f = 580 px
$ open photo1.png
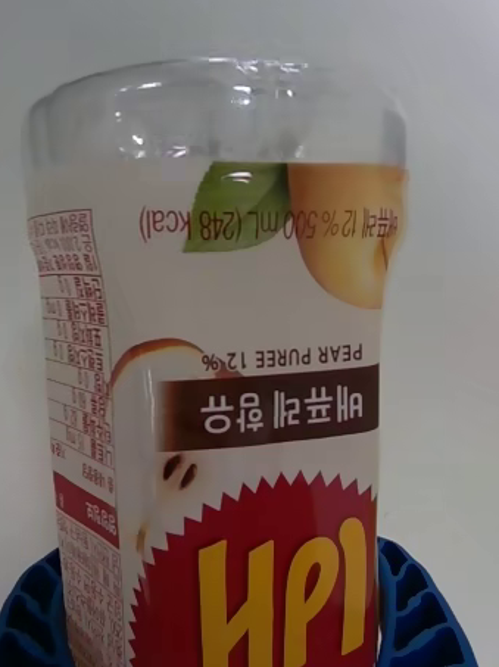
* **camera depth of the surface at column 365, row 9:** 27.1 cm
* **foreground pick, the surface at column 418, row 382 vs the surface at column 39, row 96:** The surface at column 39, row 96
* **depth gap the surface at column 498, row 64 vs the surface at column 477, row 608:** 8.0 cm
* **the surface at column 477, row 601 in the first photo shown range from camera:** 23.3 cm
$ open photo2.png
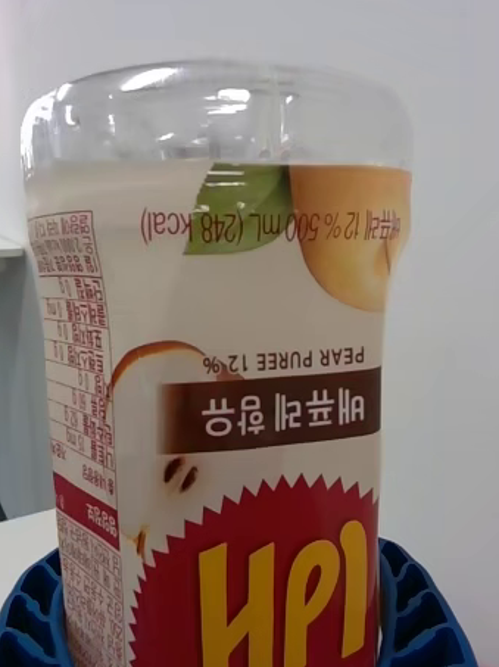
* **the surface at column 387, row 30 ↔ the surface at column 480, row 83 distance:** 10.0 cm
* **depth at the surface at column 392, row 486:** 48.4 cm
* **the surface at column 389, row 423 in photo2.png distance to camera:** 48.2 cm
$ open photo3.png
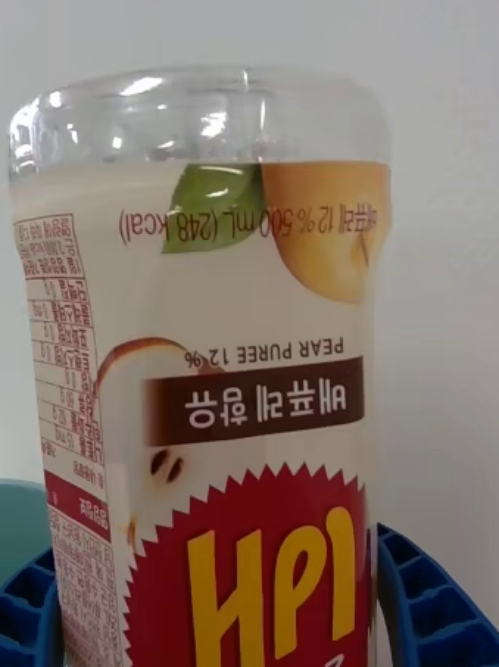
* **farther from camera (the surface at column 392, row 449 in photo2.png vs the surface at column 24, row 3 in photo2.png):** The surface at column 24, row 3 in photo2.png
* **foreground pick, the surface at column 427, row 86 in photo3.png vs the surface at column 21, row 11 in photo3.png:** The surface at column 427, row 86 in photo3.png
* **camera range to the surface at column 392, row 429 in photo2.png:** 48.0 cm
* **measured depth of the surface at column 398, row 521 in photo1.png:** 22.1 cm
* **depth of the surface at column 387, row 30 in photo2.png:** 45.6 cm
